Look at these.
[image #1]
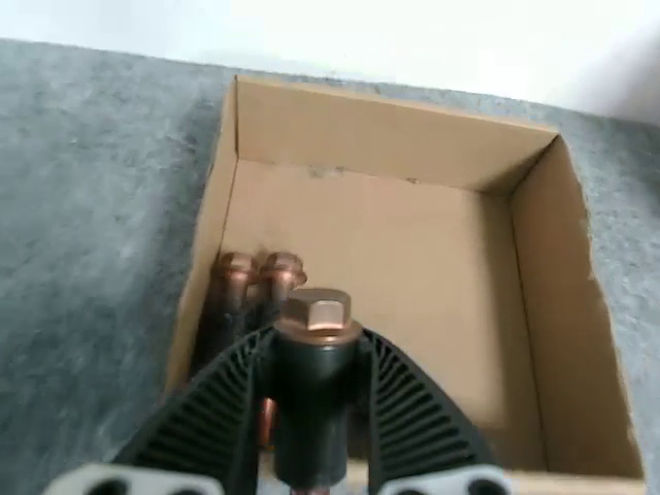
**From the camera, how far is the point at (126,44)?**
26.9 centimeters.

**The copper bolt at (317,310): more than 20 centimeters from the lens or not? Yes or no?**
No.

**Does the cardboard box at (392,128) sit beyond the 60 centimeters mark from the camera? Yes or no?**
No.

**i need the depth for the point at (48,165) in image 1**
23.8 centimeters.

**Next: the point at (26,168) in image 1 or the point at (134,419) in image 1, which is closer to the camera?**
The point at (134,419) in image 1.

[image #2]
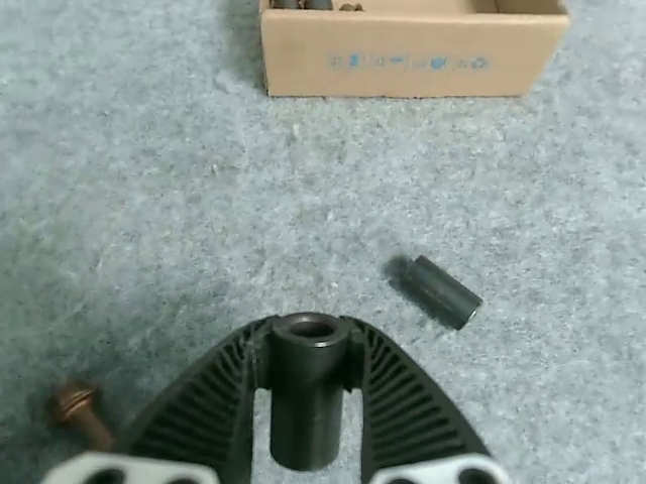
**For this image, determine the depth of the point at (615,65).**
28.5 centimeters.

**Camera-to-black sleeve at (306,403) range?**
11.6 centimeters.

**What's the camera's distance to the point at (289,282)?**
20.6 centimeters.

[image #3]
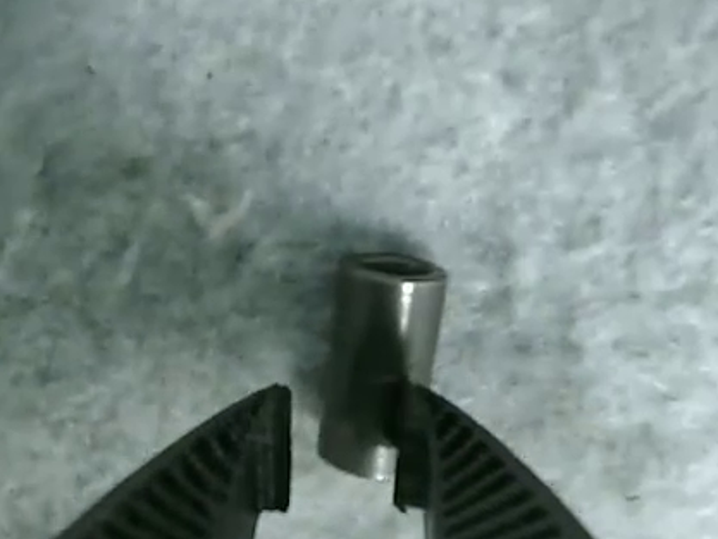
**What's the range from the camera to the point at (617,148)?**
12.9 centimeters.

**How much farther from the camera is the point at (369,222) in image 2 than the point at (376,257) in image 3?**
9.0 centimeters.

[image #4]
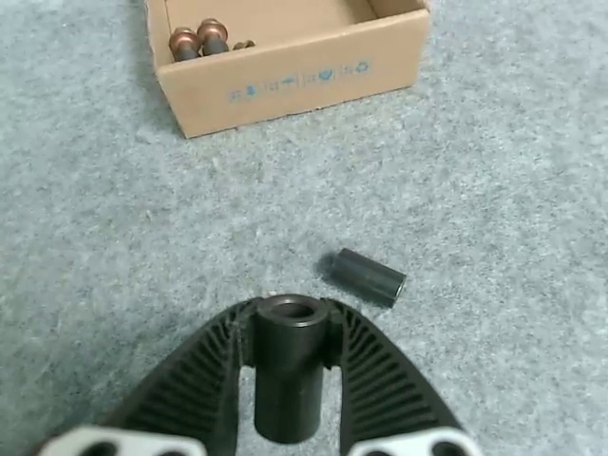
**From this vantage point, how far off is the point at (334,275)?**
20.8 centimeters.

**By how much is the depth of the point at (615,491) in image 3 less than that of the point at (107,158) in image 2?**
8.9 centimeters.

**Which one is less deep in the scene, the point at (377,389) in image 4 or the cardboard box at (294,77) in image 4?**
The point at (377,389) in image 4.

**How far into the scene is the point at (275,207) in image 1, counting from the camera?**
25.0 centimeters.

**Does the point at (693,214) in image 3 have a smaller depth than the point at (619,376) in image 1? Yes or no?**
Yes.

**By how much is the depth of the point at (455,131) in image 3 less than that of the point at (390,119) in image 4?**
13.5 centimeters.

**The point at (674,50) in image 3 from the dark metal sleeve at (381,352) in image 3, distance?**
6.8 centimeters.

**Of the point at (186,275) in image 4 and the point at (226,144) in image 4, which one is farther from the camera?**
The point at (226,144) in image 4.

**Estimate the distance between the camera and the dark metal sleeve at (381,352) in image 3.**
12.0 centimeters.

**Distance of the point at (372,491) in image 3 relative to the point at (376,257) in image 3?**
4.5 centimeters.

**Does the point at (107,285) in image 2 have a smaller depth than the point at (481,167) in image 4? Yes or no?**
Yes.

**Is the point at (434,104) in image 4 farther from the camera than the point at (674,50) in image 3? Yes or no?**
Yes.

